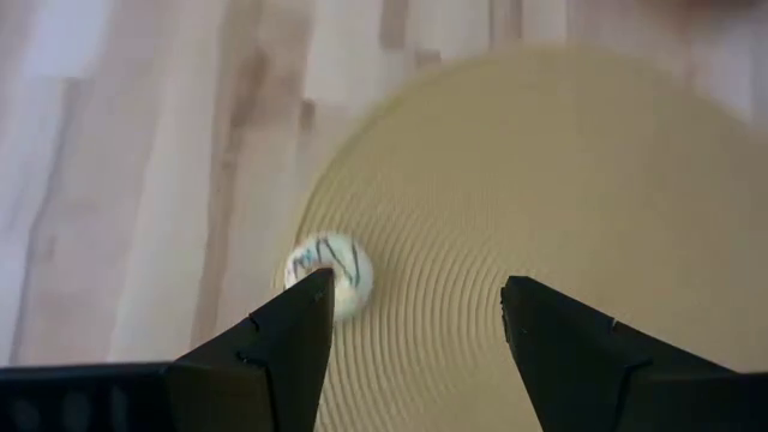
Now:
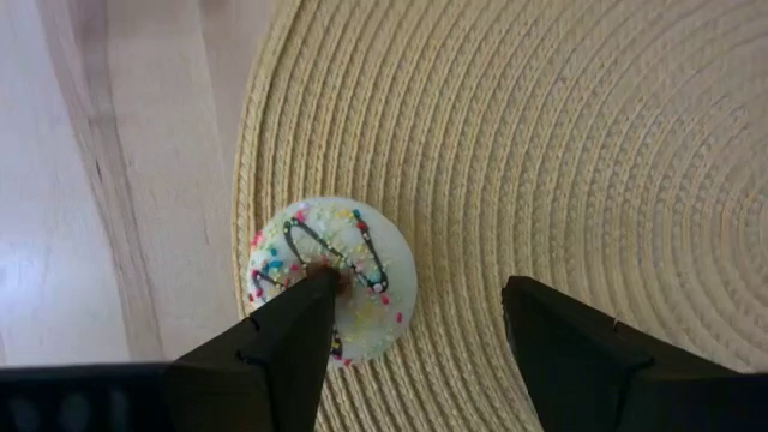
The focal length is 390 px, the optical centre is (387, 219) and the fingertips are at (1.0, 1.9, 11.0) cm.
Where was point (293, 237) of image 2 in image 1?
[320, 247]
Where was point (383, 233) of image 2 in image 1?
[363, 257]
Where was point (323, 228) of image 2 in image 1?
[335, 247]
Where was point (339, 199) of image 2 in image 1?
[345, 236]
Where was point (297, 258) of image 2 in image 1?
[319, 259]
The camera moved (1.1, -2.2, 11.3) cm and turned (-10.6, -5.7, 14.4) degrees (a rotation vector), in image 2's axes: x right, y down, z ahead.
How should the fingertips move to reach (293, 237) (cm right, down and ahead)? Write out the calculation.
Match in image 1: (320, 247)
Lens distortion: small
With the camera's turn undone = (320, 247) rotated by (10.6, 5.7, -14.4) degrees = (359, 186)
Parallax in x = 359 - 293 = 66 px
Pixels from centre = 359 - 387 = -28 px
Depth = (focal length * move right - pixels from centre * move ahead) / parallax = (390 * 1.1 - (-28) * 11.3) / 66 = (429 - (-316.4)) / 66 = 745.4 / 66 = 11.3 cm
Right of the camera = (x - centre x) * depth / focal length = (293 - 387) * 11.3 / 390 = -2.7 cm
Down from the camera = (y - centre y) * depth / focal length = (237 - 219) * 11.3 / 390 = 0.5 cm
Offset = (right, down, depth) - fingertips = (-2.7, 0.5, 11.3) - (1.0, 1.9, 11.0) = (-3.7, -1.4, 0.3) cm
Is that point where the fingertips would close? maybe
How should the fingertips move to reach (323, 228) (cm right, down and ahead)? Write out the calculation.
Match in image 1: (335, 247)
Lens distortion: small
With the camera's turn undone = (335, 247) rotated by (10.6, 5.7, -14.4) degrees = (373, 183)
Parallax in x = 373 - 323 = 50 px
Pixels from centre = 373 - 387 = -14 px
Depth = (focal length * move right - pixels from centre * move ahead) / parallax = (390 * 1.1 - (-14) * 11.3) / 50 = (429 - (-158.2)) / 50 = 587.2 / 50 = 11.7 cm
Right of the camera = (x - centre x) * depth / focal length = (323 - 387) * 11.7 / 390 = -1.9 cm
Down from the camera = (y - centre y) * depth / focal length = (228 - 219) * 11.7 / 390 = 0.3 cm
Offset = (right, down, depth) - fingertips = (-1.9, 0.3, 11.7) - (1.0, 1.9, 11.0) = (-2.9, -1.6, 0.7) cm
Is that point where the fingertips would close? maybe
